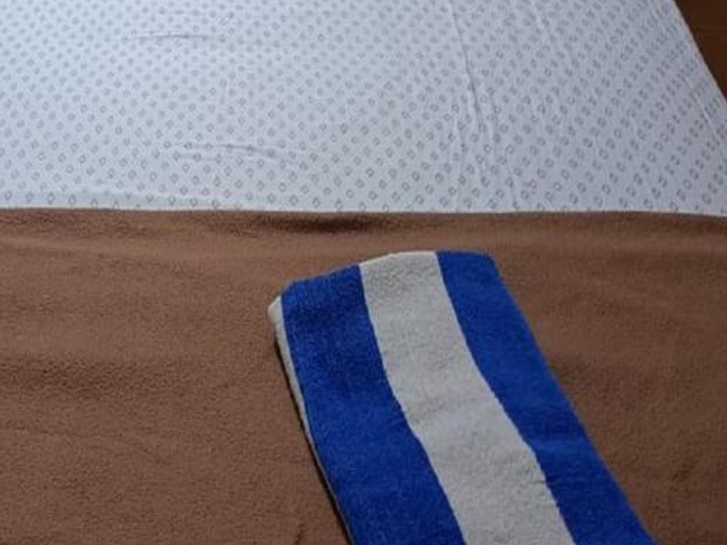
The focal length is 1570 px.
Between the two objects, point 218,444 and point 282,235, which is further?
point 282,235

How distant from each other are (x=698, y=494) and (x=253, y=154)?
2.13 ft

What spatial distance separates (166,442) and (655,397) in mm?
418

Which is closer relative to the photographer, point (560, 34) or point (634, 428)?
point (634, 428)

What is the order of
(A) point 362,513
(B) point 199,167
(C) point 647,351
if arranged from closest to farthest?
1. (A) point 362,513
2. (C) point 647,351
3. (B) point 199,167

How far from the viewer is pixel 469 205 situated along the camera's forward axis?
1652 mm

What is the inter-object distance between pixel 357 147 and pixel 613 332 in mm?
407

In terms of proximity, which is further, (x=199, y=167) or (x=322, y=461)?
(x=199, y=167)

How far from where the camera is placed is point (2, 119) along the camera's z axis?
176 cm

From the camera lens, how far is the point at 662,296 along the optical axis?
59.3 inches

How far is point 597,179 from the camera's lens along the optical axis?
1.70 m

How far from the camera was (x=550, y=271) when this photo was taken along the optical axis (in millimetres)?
1521

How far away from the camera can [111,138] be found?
173cm

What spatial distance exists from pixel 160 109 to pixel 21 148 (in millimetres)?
169

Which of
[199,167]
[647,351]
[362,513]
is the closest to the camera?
[362,513]

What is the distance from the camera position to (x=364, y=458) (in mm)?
1243

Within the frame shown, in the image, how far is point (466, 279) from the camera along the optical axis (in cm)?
144

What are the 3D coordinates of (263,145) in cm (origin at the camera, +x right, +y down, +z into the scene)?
(-11, -14, 172)

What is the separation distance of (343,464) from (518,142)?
612 mm

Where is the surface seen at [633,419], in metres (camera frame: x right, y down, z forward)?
(0.22, 0.12, 1.35)

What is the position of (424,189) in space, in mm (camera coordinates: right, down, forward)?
(64, -88, 1674)

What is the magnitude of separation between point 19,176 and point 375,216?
39 centimetres

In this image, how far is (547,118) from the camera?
70.5 inches
